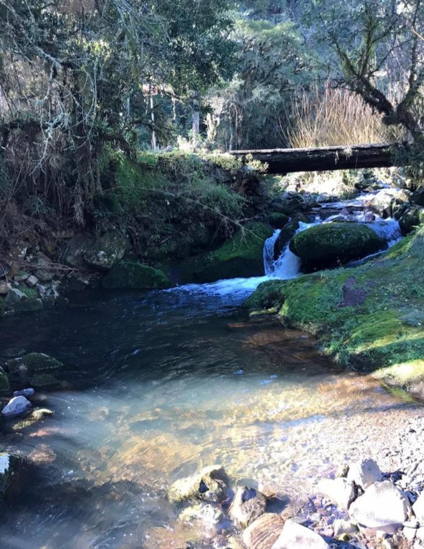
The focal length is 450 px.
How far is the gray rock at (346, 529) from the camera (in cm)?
291.4
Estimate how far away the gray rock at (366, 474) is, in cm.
326.0
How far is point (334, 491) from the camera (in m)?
3.209
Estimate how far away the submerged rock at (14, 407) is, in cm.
481.2
